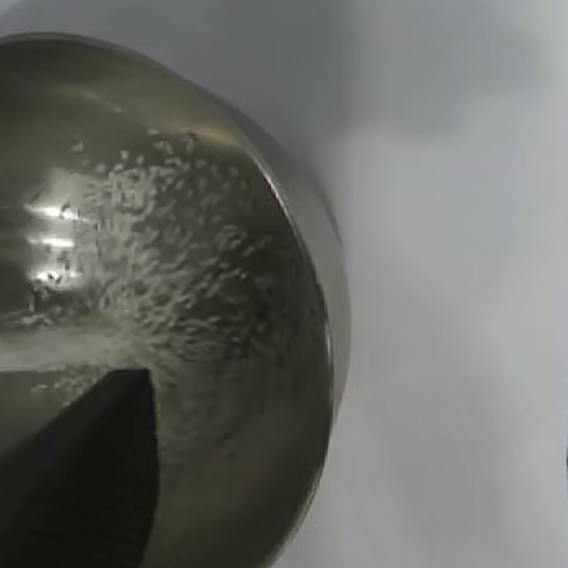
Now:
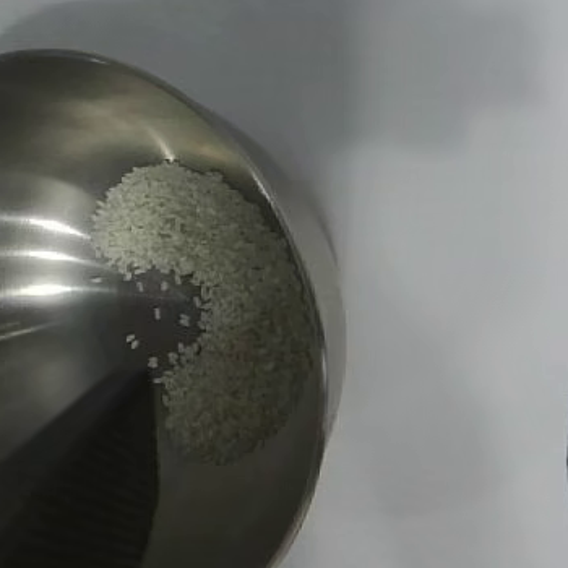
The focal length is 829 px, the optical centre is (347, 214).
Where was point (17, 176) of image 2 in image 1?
[15, 162]
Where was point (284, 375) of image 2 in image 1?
[290, 352]
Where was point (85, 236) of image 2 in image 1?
[86, 218]
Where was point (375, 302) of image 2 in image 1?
[379, 277]
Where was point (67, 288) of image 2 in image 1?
[70, 271]
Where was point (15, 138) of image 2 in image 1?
[11, 124]
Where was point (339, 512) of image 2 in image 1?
[350, 485]
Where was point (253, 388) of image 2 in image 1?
[260, 366]
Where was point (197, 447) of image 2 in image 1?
[206, 425]
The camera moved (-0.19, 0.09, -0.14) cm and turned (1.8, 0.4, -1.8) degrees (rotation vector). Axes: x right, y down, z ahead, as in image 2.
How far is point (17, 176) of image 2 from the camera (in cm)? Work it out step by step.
In image 1: (15, 162)
Lens distortion: small
Without the rotation = (15, 162) rotated by (-1.8, -0.4, 1.8) degrees = (10, 177)
Parallax in x = 10 - 17 = -7 px, too small to triangulate
Estimated depth ≈ 31.9 cm
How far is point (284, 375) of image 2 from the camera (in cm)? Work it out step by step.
In image 1: (290, 352)
Lens distortion: small
Without the rotation = (290, 352) rotated by (-1.8, -0.4, 1.8) degrees = (279, 377)
Parallax in x = 279 - 284 = -5 px, too small to triangulate
Estimated depth ≈ 32.5 cm
